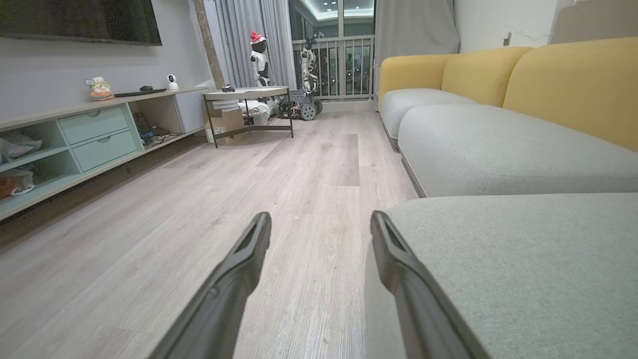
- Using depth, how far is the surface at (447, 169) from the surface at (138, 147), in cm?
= 185
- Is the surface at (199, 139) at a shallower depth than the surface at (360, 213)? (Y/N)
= N
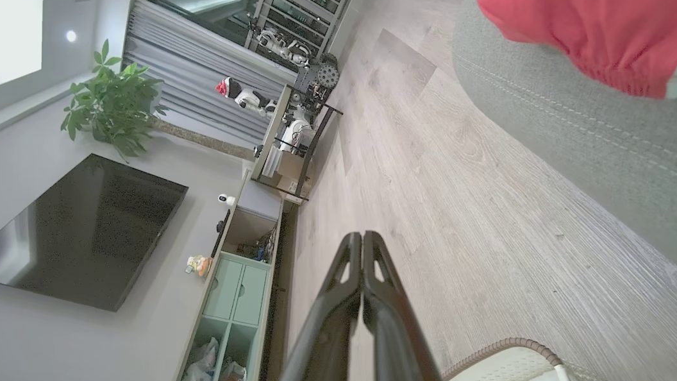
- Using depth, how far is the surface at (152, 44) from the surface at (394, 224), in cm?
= 370
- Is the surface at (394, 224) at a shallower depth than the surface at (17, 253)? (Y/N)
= Y
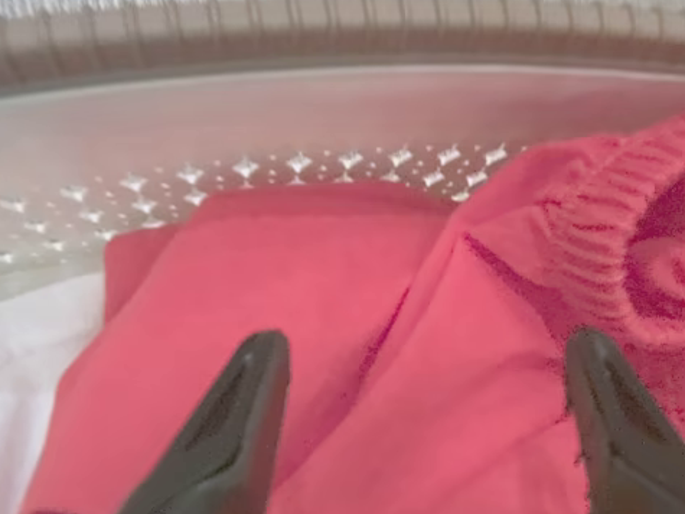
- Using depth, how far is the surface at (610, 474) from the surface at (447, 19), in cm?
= 8
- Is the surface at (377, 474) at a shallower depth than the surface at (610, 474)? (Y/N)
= N
